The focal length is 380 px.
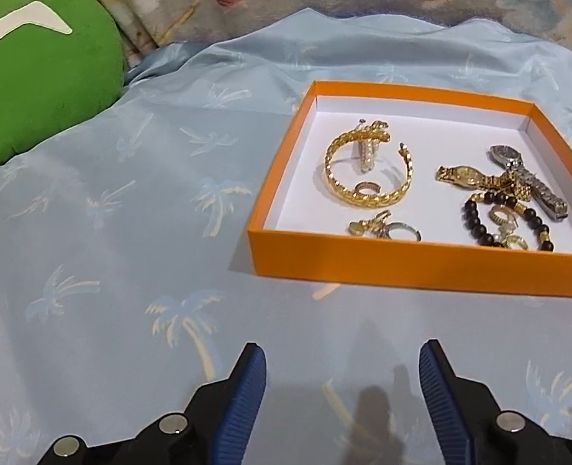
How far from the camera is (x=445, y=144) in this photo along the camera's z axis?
285 millimetres

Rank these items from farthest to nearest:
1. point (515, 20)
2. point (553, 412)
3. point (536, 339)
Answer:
point (515, 20)
point (536, 339)
point (553, 412)

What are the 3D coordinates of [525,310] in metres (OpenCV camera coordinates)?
(0.118, 0.039, 0.160)

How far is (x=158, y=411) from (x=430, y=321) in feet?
0.42

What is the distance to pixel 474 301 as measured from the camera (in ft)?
0.56

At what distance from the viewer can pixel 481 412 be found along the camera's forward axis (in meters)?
0.07

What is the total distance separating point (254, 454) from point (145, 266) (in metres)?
0.12

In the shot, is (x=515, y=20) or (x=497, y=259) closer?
(x=497, y=259)

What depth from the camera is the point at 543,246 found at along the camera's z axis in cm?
18.6

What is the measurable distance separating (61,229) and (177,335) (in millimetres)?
140

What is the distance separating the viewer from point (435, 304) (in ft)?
0.56

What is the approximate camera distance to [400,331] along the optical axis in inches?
6.38

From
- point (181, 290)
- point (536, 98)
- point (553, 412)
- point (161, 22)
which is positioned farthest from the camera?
point (161, 22)

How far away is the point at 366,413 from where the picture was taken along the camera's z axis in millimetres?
134

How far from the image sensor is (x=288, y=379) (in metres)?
0.15

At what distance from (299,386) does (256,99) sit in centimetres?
28.9

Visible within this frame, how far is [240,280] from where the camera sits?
7.67 inches

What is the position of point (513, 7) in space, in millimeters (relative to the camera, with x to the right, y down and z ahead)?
(262, -279, 342)

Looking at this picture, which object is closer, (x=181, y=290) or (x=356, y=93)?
(x=181, y=290)

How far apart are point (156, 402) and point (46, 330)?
85 millimetres

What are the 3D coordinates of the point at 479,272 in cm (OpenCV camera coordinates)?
(9.2, 1.9, 16.4)

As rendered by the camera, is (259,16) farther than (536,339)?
Yes

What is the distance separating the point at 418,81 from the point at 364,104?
7.5 centimetres
